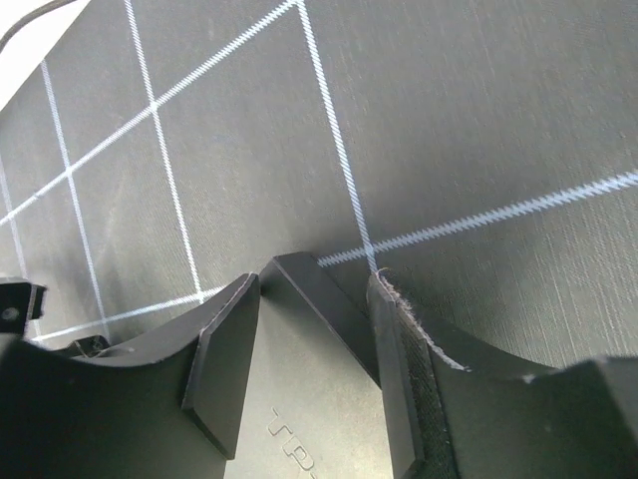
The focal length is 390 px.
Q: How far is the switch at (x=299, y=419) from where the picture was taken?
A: About 6.0in
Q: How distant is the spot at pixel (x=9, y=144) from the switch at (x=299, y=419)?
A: About 12.9in
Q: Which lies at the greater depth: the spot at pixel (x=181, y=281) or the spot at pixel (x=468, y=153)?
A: The spot at pixel (x=181, y=281)
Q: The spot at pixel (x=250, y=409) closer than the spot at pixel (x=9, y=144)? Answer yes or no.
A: Yes
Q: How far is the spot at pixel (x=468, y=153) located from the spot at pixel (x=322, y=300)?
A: About 2.9in
